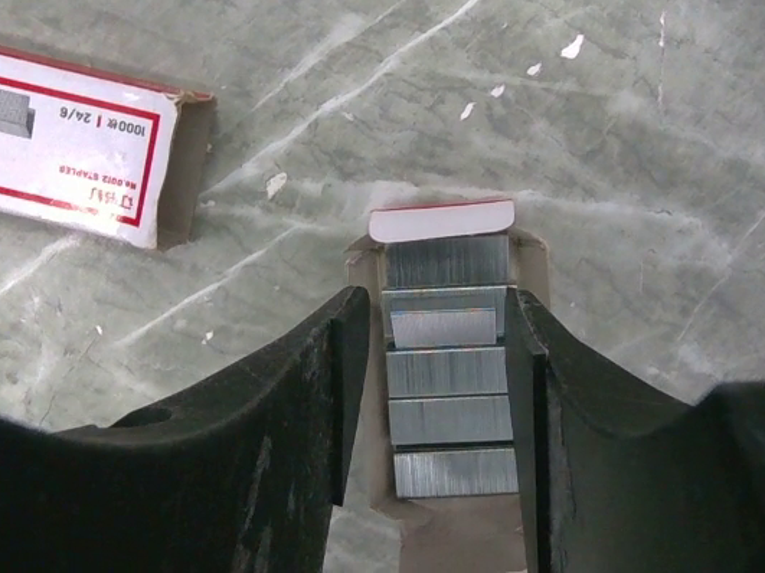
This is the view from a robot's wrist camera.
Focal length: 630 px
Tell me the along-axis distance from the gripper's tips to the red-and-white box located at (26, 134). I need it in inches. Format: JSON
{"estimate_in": 1.1}
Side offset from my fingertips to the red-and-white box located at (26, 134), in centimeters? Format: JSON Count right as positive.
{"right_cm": -9.5}
